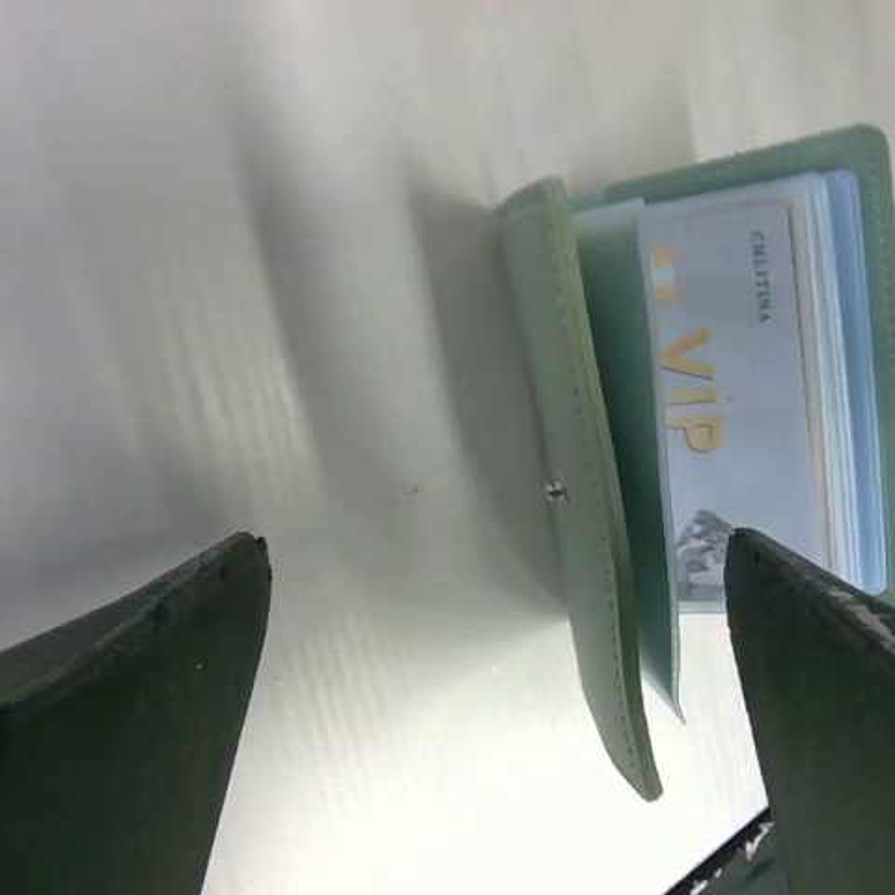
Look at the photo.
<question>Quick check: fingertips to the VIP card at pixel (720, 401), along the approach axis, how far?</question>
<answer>35 millimetres</answer>
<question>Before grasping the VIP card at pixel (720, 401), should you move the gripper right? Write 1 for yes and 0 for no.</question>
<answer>1</answer>
